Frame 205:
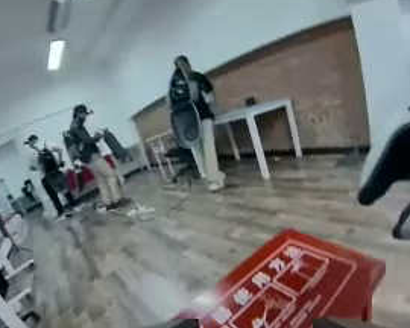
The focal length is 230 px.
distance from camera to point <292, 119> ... 2.64 meters.
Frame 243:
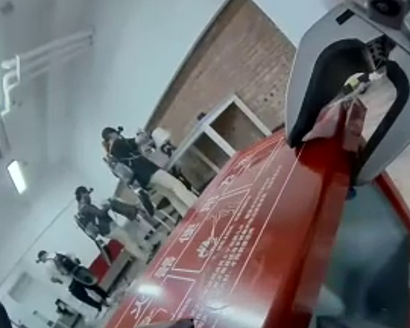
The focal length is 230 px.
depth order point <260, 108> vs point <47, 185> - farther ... Point <47, 185>.
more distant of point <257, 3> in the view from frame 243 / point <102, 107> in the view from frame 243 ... Point <102, 107> in the view from frame 243.
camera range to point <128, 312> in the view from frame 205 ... 1.11 meters.
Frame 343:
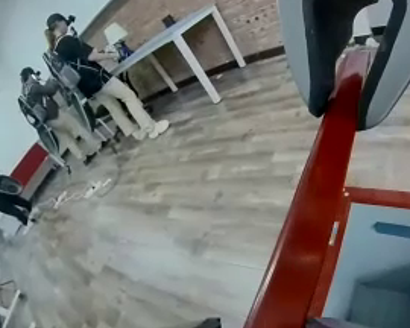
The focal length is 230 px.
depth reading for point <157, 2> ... 2.45 meters.
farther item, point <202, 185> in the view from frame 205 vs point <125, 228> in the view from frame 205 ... Point <202, 185> in the view from frame 205.
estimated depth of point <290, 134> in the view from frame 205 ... 2.77 meters.
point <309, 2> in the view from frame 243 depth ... 1.67 meters.
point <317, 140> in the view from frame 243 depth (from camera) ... 0.17 meters.
